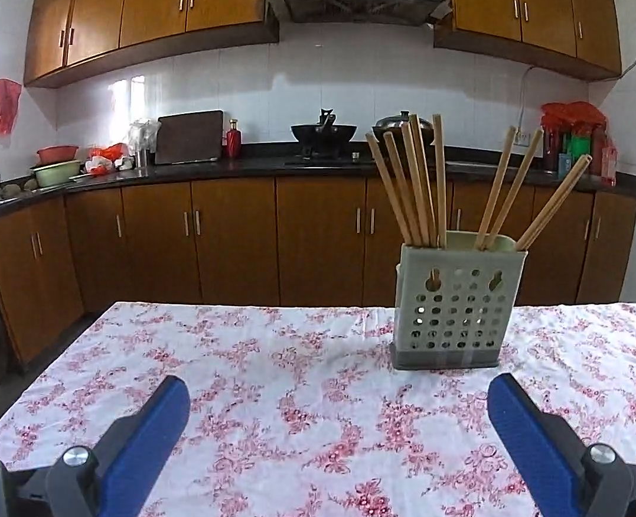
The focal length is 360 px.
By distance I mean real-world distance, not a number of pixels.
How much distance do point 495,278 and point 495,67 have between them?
200.1 cm

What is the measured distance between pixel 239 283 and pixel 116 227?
0.671m

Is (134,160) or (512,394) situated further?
(134,160)

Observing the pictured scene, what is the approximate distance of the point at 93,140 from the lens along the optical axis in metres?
1.963

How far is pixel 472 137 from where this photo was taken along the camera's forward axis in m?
1.870

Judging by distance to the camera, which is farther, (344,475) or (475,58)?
(475,58)

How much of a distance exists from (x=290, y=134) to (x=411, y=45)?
0.854m

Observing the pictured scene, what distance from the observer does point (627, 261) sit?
1466 mm

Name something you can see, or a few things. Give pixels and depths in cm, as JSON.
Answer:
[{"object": "chopsticks", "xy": [422, 184], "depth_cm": 28.4}, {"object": "utensil holder", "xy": [457, 302], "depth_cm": 34.5}]

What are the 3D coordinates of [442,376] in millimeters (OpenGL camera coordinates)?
(132, -126, -359)

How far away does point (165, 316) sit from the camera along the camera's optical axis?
48.8cm

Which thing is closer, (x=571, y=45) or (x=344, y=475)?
(x=344, y=475)

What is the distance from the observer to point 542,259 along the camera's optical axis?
4.922 ft

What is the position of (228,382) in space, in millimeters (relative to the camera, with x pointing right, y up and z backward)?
(-93, -126, -352)

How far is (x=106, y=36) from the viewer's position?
1.432m

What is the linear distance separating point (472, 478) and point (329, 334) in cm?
25.9

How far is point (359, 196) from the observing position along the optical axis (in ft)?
4.806

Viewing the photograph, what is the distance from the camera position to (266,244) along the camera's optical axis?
1539 millimetres
